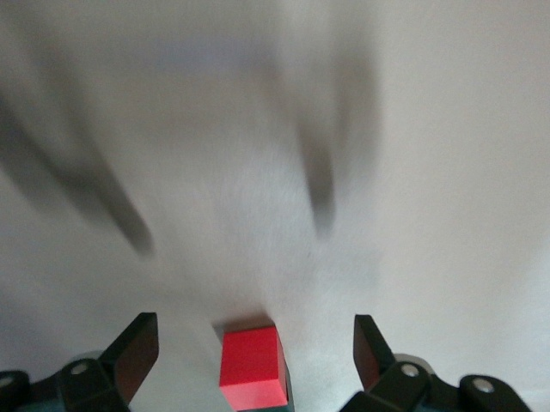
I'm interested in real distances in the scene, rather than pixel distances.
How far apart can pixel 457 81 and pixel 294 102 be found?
0.067 meters

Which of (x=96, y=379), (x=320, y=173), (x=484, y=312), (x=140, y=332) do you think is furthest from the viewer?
(x=484, y=312)

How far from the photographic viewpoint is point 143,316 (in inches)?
5.64

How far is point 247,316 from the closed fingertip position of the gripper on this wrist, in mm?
47

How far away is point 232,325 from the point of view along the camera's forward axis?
0.214 metres

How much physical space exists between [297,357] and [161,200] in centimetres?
16.0

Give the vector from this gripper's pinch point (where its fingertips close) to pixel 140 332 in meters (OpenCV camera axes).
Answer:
(-0.045, -0.013, -0.032)

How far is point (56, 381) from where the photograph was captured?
4.03 inches

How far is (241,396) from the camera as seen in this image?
19.9 centimetres

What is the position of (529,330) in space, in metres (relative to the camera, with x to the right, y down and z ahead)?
(0.193, 0.093, 0.252)

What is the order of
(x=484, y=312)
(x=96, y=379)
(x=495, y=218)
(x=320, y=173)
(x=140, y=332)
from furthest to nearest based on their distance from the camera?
(x=484, y=312), (x=495, y=218), (x=320, y=173), (x=140, y=332), (x=96, y=379)

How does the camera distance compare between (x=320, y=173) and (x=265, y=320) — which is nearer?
(x=320, y=173)

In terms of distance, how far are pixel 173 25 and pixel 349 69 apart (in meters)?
0.064

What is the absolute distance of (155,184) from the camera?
0.147 metres

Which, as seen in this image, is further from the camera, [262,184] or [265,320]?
[265,320]

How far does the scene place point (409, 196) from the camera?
6.53 inches

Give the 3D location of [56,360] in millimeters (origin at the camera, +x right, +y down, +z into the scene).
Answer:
(-145, 98, 216)

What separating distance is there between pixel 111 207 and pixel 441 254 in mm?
179

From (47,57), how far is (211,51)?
0.186 ft

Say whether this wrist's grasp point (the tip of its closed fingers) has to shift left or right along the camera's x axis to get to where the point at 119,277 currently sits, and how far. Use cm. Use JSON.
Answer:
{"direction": "left", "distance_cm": 7.5}

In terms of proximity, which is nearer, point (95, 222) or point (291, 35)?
point (291, 35)

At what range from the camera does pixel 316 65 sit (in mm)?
123

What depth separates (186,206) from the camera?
0.156 metres

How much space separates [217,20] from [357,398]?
0.408 ft

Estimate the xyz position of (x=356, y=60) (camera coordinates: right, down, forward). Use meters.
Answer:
(0.029, -0.056, 0.123)

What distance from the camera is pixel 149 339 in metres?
0.142

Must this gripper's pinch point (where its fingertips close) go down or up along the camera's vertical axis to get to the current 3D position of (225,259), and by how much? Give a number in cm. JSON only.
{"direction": "up", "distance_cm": 3.5}
